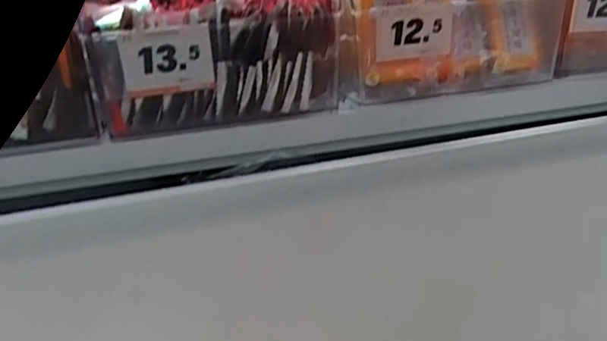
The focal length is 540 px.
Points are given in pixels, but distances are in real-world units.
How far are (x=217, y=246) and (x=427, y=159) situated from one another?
221 millimetres

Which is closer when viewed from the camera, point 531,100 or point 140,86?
point 140,86

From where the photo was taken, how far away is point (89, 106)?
1.668 feet

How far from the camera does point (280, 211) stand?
51.4cm

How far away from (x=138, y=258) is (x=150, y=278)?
0.097ft

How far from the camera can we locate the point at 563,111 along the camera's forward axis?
609mm

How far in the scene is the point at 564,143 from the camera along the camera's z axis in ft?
1.822

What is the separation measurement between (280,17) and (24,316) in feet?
1.205

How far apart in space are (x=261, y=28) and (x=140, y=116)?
0.142 m

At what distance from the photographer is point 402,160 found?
0.509m

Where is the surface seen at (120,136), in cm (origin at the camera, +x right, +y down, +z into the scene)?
(-17.7, -3.3, 52.1)

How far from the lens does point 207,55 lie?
505mm

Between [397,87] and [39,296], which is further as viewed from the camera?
[397,87]

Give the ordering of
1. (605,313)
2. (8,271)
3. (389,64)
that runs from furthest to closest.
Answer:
(605,313), (389,64), (8,271)

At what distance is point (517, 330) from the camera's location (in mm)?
793

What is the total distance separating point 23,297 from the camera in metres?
0.489

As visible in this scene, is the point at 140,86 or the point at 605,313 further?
the point at 605,313

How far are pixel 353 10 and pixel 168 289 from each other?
335 millimetres

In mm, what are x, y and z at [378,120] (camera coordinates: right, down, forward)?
(78, -52, 562)

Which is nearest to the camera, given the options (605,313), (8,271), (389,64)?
(8,271)

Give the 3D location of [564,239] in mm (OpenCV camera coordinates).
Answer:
(329, 86, 680)

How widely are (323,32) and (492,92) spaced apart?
0.191 m

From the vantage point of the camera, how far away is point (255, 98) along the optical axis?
538 millimetres
